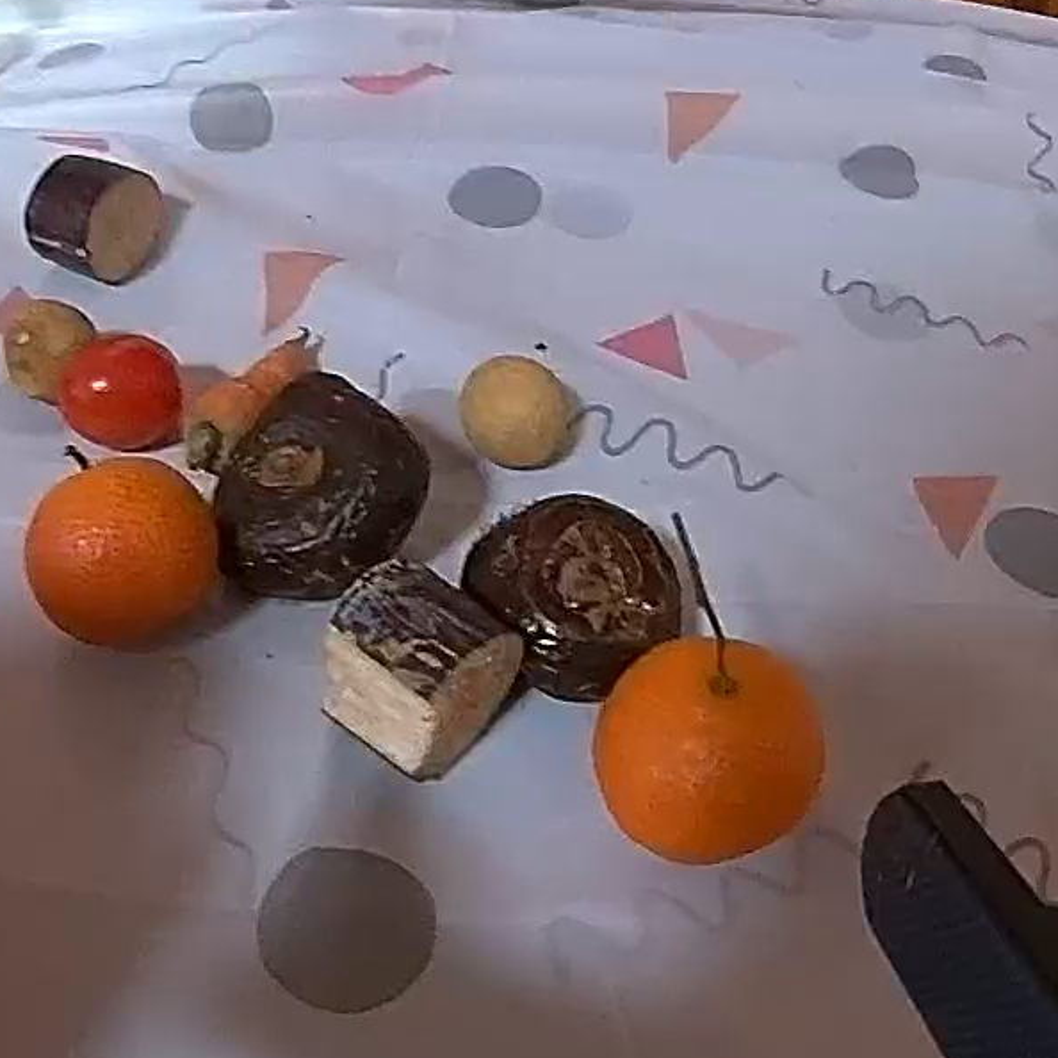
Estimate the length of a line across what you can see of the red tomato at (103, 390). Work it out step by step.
Physical span ≈ 3.0 cm
Edges: (59, 390), (180, 390)
Span in pixels = 180 − 59 = 121 px
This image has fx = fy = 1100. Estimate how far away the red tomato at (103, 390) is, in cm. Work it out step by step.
Depth = focal length × physical span / span in pixels = 1100 × 3.0 / 121 = 27.3 cm
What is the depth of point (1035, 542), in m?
0.236
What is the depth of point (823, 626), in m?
0.221
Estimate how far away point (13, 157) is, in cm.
35.6
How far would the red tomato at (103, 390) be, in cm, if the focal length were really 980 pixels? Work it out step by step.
Depth = focal length × physical span / span in pixels = 980 × 3.0 / 121 = 24.3 cm
